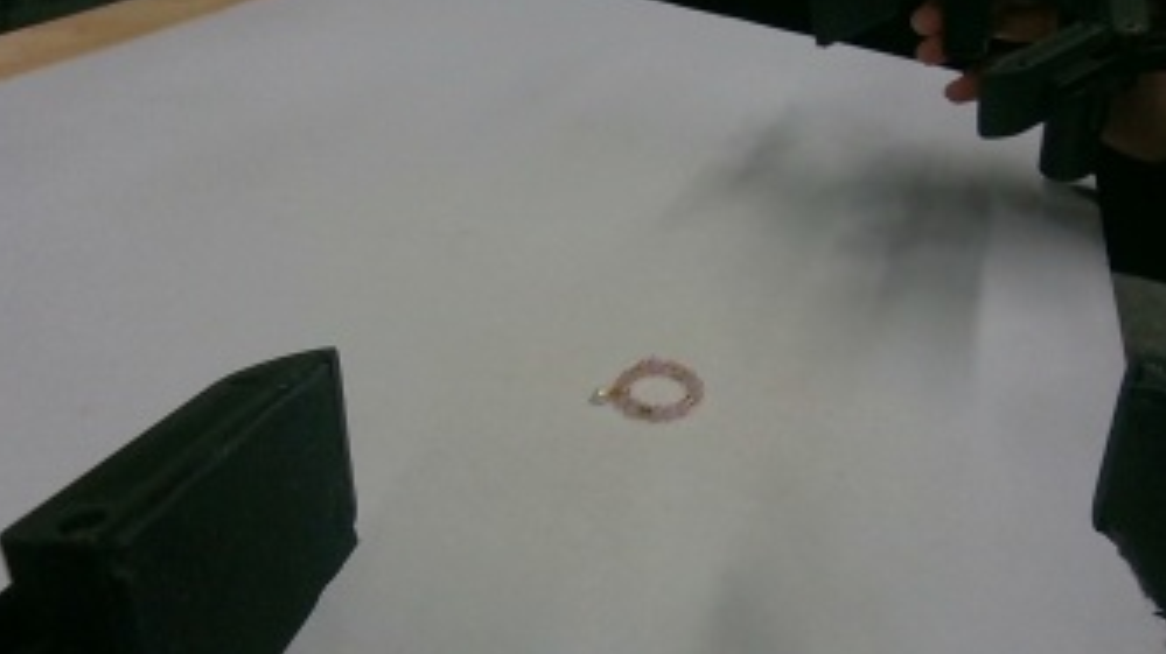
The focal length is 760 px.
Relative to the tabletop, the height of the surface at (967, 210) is 0 in.
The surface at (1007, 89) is 4 in above the tabletop.
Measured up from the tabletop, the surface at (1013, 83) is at 4 in.
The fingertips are 4 in off the tabletop.
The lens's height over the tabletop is 7 in.
